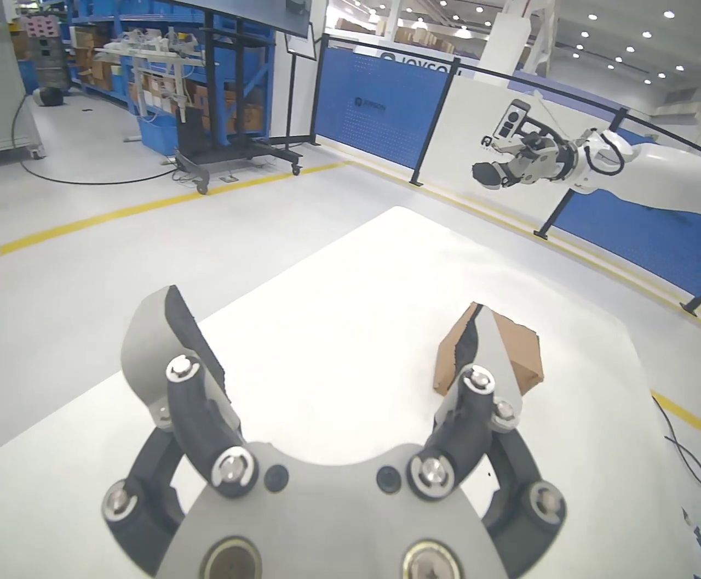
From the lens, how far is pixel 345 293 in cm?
39.8

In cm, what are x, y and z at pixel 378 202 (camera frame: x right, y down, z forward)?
(39.7, -83.2, 236.6)

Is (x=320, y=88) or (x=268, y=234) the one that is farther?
(x=320, y=88)

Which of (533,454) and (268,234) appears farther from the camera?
(268,234)

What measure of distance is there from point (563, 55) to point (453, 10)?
210.1 cm

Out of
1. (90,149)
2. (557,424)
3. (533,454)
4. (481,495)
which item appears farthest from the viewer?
(90,149)

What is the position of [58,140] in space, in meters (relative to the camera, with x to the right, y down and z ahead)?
(-2.604, -1.454, 2.215)

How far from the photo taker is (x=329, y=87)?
3.04 metres

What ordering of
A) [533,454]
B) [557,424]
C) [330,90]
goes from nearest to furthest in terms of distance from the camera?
[533,454]
[557,424]
[330,90]

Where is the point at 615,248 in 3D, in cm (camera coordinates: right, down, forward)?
(265.4, -43.5, 229.9)

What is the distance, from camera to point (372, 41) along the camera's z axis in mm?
3115

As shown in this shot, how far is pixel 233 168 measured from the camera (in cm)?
233.4

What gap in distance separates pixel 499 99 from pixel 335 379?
3055mm

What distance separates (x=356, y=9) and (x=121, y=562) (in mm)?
5480

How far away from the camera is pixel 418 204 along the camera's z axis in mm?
2546

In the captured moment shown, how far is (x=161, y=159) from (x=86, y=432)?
274.9 centimetres

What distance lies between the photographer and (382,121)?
2.89 metres

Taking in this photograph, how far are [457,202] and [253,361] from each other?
312.4cm

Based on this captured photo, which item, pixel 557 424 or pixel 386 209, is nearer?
pixel 557 424

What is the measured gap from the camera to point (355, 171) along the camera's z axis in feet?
9.69

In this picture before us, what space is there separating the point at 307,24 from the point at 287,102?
90.9 centimetres

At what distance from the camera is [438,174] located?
2838 mm

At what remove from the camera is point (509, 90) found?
7.105 ft
